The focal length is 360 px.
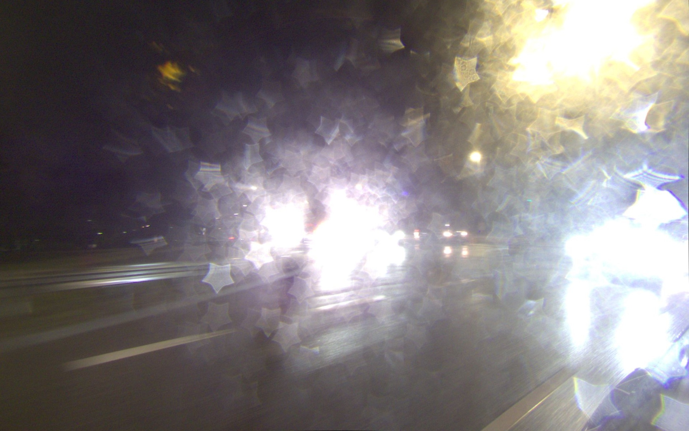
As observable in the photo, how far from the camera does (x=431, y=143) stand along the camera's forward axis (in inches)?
2764

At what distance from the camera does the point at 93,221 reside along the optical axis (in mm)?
51449

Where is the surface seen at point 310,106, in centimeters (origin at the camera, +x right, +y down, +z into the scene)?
(-17, -60, 212)

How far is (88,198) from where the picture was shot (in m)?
63.3

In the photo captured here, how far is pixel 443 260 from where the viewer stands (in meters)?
12.1

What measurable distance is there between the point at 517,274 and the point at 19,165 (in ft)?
283

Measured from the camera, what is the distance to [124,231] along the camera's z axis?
77.5 m

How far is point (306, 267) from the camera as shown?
967cm

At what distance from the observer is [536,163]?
4555 centimetres

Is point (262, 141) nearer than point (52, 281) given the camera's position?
No

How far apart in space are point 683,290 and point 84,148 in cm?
9411

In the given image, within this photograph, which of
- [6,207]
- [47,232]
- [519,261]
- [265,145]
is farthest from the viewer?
[47,232]

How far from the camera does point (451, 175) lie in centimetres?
5102

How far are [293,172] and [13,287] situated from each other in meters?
12.4

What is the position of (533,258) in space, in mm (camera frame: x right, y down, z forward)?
(6791, 1577, 12488)

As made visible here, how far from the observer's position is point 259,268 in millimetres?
8830

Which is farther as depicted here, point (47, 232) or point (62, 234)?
point (47, 232)

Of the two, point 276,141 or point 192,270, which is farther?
point 276,141

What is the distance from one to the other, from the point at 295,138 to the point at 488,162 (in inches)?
1453

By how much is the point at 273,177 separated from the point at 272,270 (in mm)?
8334

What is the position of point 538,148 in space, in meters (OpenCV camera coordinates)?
(22.64, -6.92, 40.67)

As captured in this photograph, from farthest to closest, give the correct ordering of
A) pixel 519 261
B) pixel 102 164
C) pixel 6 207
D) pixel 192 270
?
pixel 102 164, pixel 6 207, pixel 519 261, pixel 192 270

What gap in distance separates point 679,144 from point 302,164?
173 ft
